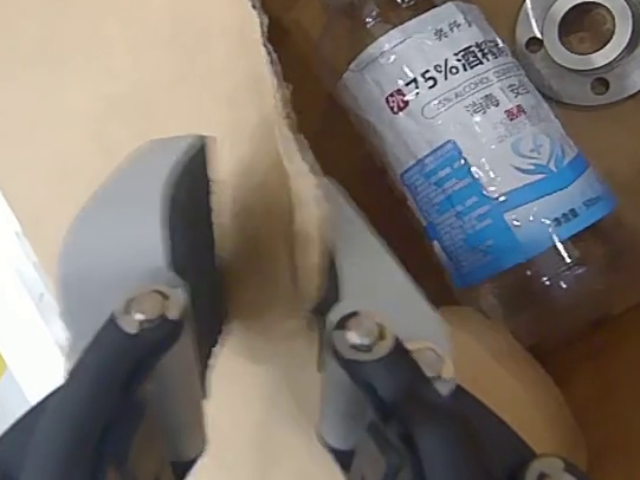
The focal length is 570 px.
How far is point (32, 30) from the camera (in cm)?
17.4
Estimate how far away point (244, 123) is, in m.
0.127
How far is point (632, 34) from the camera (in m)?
0.203
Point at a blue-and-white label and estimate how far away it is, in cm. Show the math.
Location: (496, 180)
Edge pixels: (401, 181), (541, 98)
Span in the image = √((541 - 401)² + (181 - 98)²) = 163 px
True span ≈ 5.6 cm
Distance = focal length × true span / span in the image = 570 × 5.6 / 163 = 19.6 cm
